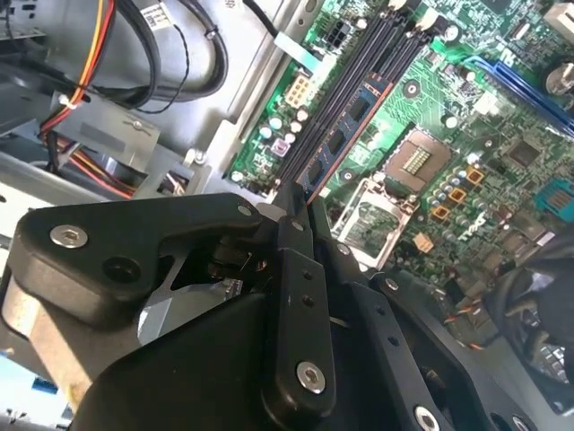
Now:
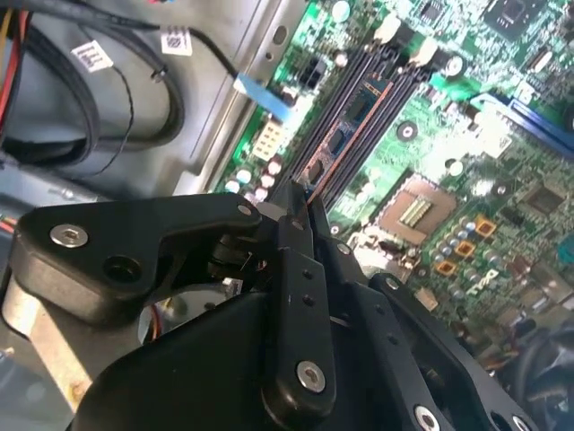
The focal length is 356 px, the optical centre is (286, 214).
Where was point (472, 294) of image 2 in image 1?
[462, 241]
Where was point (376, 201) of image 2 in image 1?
[383, 150]
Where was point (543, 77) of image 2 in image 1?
[522, 45]
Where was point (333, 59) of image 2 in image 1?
[354, 24]
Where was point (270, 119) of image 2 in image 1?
[300, 73]
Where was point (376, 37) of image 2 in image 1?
[390, 5]
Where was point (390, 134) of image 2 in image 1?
[397, 91]
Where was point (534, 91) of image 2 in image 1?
[516, 56]
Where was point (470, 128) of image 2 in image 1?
[463, 87]
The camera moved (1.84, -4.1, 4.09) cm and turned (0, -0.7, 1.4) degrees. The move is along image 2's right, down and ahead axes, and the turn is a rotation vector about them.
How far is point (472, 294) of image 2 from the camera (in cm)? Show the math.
Same point in image 1: (462, 241)
Lens distortion: small
Without the rotation = (462, 241) rotated by (0, 0.7, -1.4) degrees = (468, 237)
Shift in y = 237 - 294 = -57 px
Pixels from centre = 237 - 214 = 23 px
Depth = (focal length · move down - pixels from centre · move ahead) / shift = (356 · (-4.1) - 23 · 4.09) / (-57) = (-1459.6 - 94.07) / (-57) = -1553.67 / (-57) = 27.3 cm
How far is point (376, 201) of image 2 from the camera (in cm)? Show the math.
Same point in image 1: (383, 150)
Lens distortion: small
Without the rotation = (383, 150) rotated by (0, 0.7, -1.4) degrees = (386, 147)
Shift in y = 147 - 201 = -54 px
Pixels from centre = 147 - 214 = -67 px
Depth = (focal length · move down - pixels from centre · move ahead) / shift = (356 · (-4.1) - (-67) · 4.09) / (-54) = (-1459.6 - (-274.03)) / (-54) = -1185.57 / (-54) = 22.0 cm
